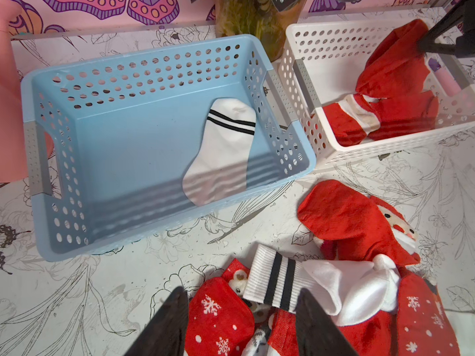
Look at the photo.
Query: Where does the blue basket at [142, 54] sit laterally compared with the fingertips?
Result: Best guess: 129 millimeters left.
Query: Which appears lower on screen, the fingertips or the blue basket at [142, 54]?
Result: In the image, the fingertips appear lower than the blue basket at [142, 54].
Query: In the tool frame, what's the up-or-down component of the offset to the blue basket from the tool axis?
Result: That's 88 millimeters up, gripper frame.
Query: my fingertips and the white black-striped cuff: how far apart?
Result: Distance is 184 millimeters.
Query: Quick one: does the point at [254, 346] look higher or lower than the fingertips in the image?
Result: The point at [254, 346] is lower in the image.
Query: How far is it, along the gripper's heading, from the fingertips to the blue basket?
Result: Roughly 259 millimeters.
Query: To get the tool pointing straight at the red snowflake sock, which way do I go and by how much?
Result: Just 28 millimeters left and 163 millimeters down.
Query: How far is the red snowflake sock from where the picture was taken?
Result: I'd say 249 millimeters.
